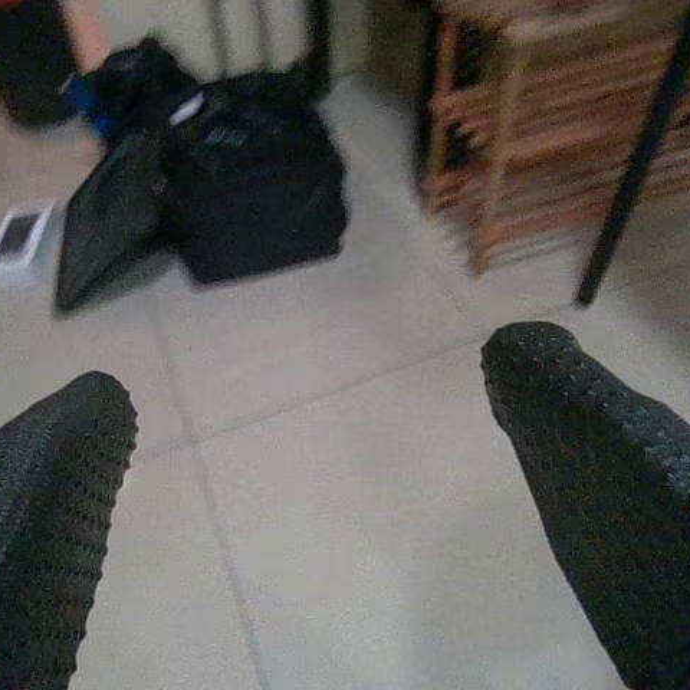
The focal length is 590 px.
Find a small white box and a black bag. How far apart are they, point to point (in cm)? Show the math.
Small white box: at (12, 259), depth ≈ 118.3 cm
Black bag: at (252, 197), depth ≈ 97.9 cm
Difference across the image ≈ 49.5 cm
Depth difference = 118.3 − 97.9 = 20.4 cm
Straight-line distance = √(difference across the image² + depth difference²) = √(49.5² + 20.4²) = 53.5 cm
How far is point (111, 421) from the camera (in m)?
0.090
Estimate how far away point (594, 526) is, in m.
0.069
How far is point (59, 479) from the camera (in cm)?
6.9
